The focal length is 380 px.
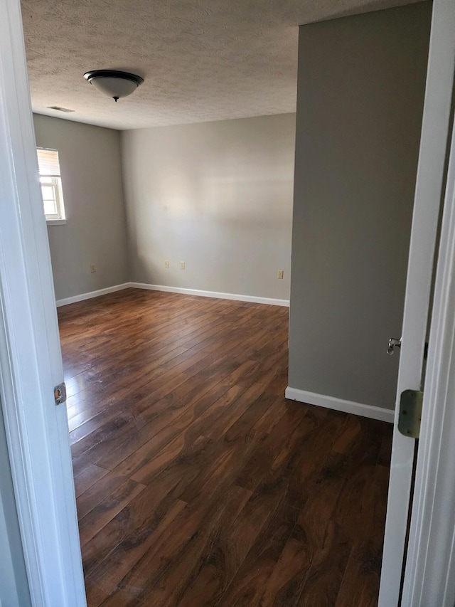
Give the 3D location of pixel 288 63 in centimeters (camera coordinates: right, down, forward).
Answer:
(46, -180, 288)

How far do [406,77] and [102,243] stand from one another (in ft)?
15.5

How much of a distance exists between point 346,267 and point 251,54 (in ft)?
5.38

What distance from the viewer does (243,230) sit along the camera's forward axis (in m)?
5.27

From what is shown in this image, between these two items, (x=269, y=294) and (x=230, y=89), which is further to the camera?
(x=269, y=294)

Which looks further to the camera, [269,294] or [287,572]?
[269,294]

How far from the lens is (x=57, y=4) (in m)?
1.97

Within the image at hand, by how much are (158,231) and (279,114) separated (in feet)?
8.04

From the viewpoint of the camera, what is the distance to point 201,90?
11.7 ft

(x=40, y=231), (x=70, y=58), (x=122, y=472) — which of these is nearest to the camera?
(x=40, y=231)

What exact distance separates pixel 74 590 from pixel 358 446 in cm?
167

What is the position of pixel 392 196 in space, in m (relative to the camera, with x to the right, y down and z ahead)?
(0.96, -0.62, 2.22)

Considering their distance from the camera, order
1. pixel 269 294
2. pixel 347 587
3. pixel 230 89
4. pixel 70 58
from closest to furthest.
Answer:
pixel 347 587 → pixel 70 58 → pixel 230 89 → pixel 269 294

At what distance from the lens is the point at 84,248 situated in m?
5.52

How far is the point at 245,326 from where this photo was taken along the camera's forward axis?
4.38 metres

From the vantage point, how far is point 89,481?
6.53 feet

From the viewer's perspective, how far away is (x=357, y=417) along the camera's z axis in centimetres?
255

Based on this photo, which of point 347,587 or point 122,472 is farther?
point 122,472

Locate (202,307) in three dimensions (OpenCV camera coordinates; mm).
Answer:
(-342, 58, 5199)

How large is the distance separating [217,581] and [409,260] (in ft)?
4.66

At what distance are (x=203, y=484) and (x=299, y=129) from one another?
6.97ft

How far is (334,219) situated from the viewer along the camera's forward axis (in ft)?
7.88

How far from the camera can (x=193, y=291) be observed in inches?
232
